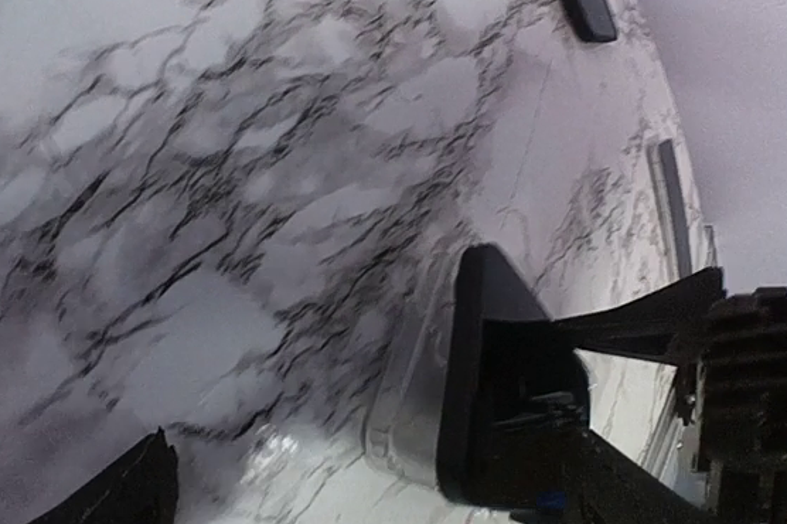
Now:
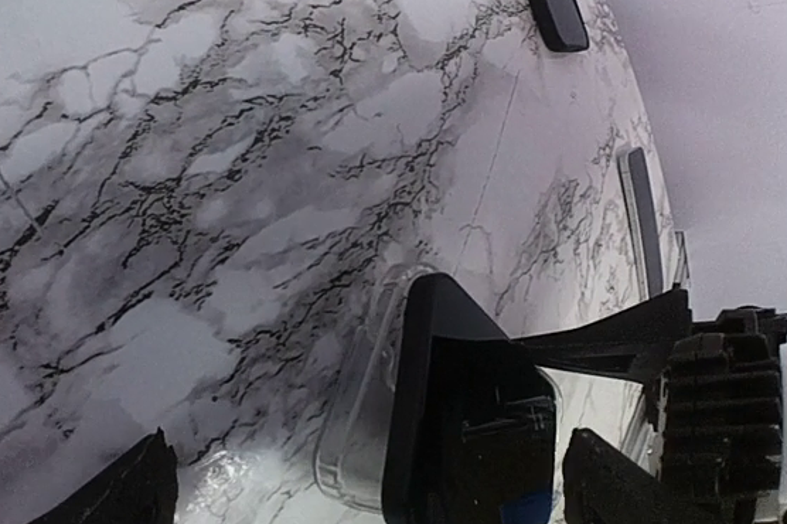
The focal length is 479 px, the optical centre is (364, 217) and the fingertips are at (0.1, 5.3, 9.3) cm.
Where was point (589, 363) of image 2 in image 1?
[625, 344]
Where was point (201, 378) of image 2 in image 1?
[248, 351]
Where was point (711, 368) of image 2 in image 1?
[747, 325]
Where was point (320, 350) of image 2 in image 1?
[364, 325]
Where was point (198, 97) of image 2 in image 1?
[245, 75]
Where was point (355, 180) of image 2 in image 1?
[398, 160]
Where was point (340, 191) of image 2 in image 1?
[382, 170]
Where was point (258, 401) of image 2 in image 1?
[303, 375]
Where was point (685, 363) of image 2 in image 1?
[721, 320]
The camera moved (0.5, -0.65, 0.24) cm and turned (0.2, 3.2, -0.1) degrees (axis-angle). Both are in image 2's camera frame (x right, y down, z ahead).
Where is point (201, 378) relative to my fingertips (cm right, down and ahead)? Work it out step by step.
Same point in image 1: (248, 351)
Lens distortion: too large to triangulate
Estimated depth ≈ 11.0 cm
Right of the camera ≈ -4.0 cm
Down from the camera ≈ 4.0 cm
From the fingertips = (right, down, depth) - fingertips = (-4.0, 4.0, 11.0) - (0.1, 5.3, 9.3) = (-4.1, -1.3, 1.7) cm
Between the fingers? no
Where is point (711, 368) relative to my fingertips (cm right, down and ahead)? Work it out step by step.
Same point in image 1: (747, 325)
Lens distortion: too large to triangulate
Estimated depth ≈ 7.5 cm
Right of the camera ≈ 6.9 cm
Down from the camera ≈ 3.0 cm
From the fingertips = (right, down, depth) - fingertips = (6.9, 3.0, 7.5) - (0.1, 5.3, 9.3) = (6.8, -2.3, -1.8) cm
Between the fingers? no
